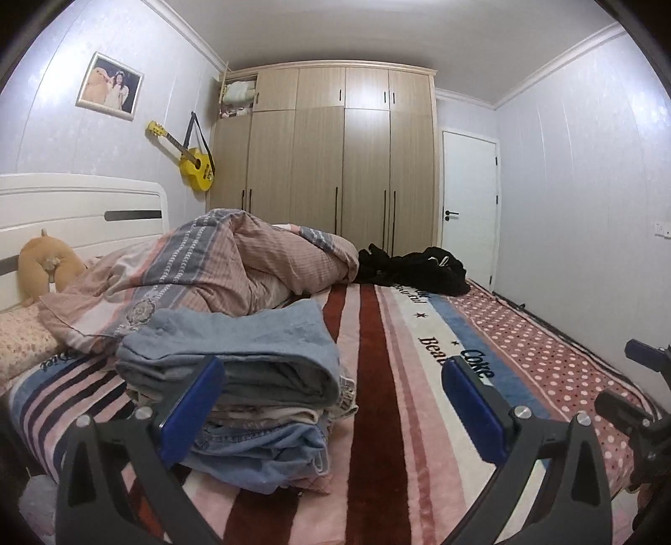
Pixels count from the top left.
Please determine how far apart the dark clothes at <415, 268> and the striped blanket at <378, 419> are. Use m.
0.9
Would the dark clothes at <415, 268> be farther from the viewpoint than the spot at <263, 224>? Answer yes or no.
yes
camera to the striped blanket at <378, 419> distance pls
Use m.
0.4
